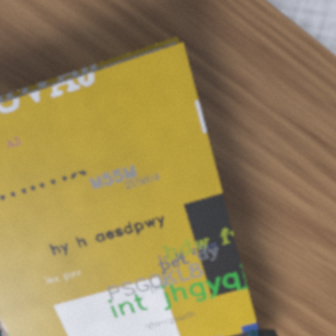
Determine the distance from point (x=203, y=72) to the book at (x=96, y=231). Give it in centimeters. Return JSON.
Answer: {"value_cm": 8.8}
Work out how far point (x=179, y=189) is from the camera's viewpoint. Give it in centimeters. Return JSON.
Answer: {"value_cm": 21.4}
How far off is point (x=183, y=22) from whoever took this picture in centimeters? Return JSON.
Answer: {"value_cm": 20.7}
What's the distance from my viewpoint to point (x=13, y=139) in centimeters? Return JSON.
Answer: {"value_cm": 19.8}
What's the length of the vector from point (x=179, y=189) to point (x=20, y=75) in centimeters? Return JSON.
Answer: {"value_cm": 8.9}
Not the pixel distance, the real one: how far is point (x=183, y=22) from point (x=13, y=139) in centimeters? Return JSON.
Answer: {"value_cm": 8.9}
